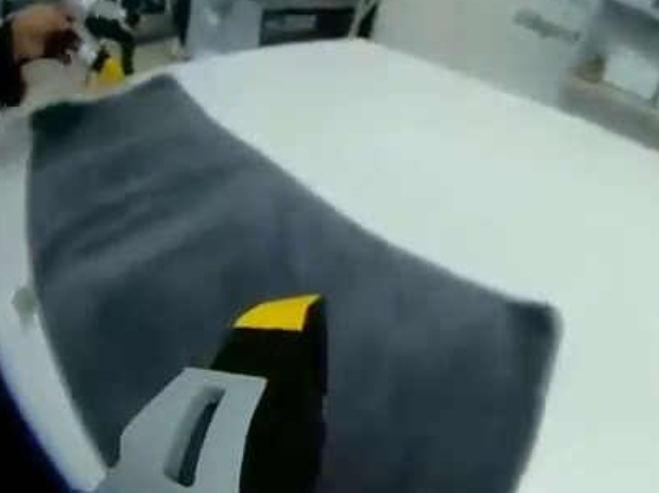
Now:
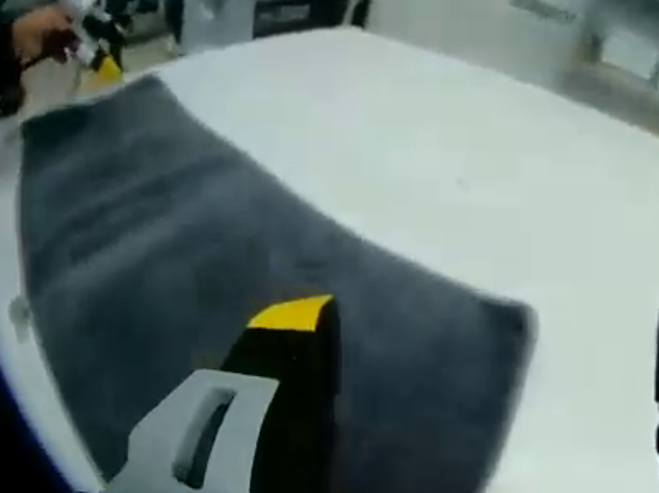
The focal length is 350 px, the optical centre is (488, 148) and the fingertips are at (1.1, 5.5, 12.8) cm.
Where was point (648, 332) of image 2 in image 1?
out of view
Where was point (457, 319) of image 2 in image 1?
[484, 319]
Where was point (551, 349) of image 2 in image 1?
[575, 349]
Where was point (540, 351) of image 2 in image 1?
[565, 350]
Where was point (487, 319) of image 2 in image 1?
[513, 319]
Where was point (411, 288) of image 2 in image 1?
[437, 289]
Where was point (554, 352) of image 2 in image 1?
[578, 353]
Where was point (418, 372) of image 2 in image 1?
[448, 369]
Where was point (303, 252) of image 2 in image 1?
[328, 254]
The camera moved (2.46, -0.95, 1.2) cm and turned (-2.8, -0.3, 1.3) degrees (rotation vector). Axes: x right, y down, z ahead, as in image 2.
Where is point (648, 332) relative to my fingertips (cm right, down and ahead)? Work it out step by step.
Match in image 1: out of view, so can't triangulate
Depth ≈ 28.5 cm
Right of the camera ≈ 15.8 cm
Down from the camera ≈ 18.2 cm
Offset = (right, down, depth) - fingertips = (15.8, 18.2, 28.5) - (1.1, 5.5, 12.8) = (14.7, 12.7, 15.7) cm
Between the fingers? no
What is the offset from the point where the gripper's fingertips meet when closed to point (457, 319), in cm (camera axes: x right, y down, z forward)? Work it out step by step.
Match in image 1: (484, 319)
Lens distortion: large, but it mostly cancels out here
Without the rotation = (484, 319) rotated by (2.8, 0.3, -1.3) degrees = (490, 298)
Disparity in x = 490 - 457 = 33 px
Pixels from centre = 490 - 488 = 2 px
Depth = (focal length × move right - pixels from centre × move ahead) / disparity = (350 × 2.46 - 2 × 1.2) / 33 = (861 - 2.4) / 33 = 858.6 / 33 = 26.0 cm
Right of the camera ≈ -2.5 cm
Down from the camera ≈ 13.9 cm
Offset = (right, down, depth) - fingertips = (-2.5, 13.9, 26.0) - (1.1, 5.5, 12.8) = (-3.6, 8.4, 13.2) cm
Between the fingers? no
